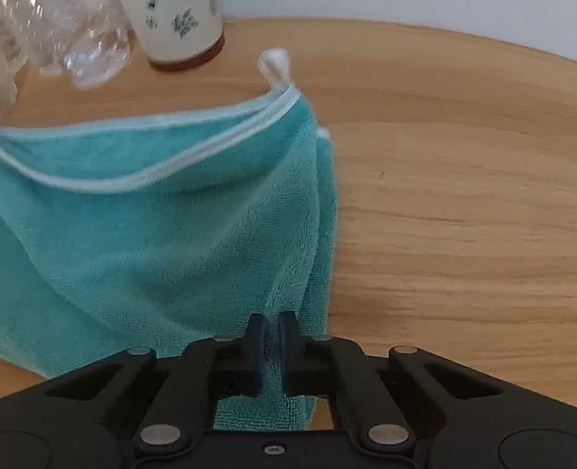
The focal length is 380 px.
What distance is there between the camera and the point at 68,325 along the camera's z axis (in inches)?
6.41

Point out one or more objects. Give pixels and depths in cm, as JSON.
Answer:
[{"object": "wooden table", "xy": [487, 196], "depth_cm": 21.2}]

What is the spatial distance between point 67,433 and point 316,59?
0.950 ft

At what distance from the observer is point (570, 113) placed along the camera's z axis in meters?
0.243

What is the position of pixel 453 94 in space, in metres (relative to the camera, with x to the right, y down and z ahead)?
(0.123, -0.102, 0.254)

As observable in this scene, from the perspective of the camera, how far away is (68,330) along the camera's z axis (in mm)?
161

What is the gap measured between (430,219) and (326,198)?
6.1 cm

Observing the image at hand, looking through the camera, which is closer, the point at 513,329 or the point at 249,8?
the point at 513,329

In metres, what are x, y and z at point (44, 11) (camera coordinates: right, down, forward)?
(-0.180, -0.166, 0.211)

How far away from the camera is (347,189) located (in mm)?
220

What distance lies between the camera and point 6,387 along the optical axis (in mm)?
158

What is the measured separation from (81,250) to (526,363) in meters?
0.237

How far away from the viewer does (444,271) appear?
0.632 feet

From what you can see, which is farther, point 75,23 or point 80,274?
point 75,23

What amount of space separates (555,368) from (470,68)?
0.754ft

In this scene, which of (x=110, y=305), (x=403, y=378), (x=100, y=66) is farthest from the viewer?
(x=100, y=66)

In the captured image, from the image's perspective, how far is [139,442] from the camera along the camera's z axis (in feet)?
0.170

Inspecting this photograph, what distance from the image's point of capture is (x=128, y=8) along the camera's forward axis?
8.82 inches
